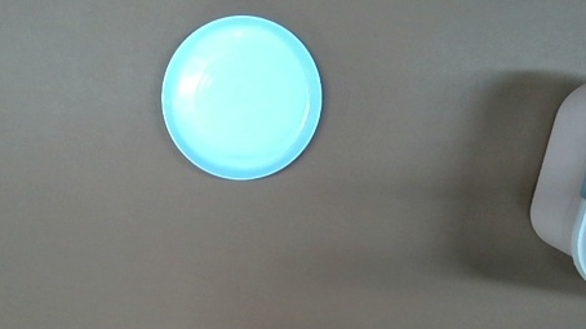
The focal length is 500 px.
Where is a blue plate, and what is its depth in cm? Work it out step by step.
Pixel: (242, 81)
Endpoints: (242, 16), (242, 179)
Size in pixels = 179 - 16 = 163 px
Actual size ≈ 18.6 cm
Distance from the camera = focal length × actual size / size in pixels = 500 × 18.6 / 163 = 57.1 cm
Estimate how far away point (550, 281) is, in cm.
62.7
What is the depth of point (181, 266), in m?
0.640
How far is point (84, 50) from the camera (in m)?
0.592
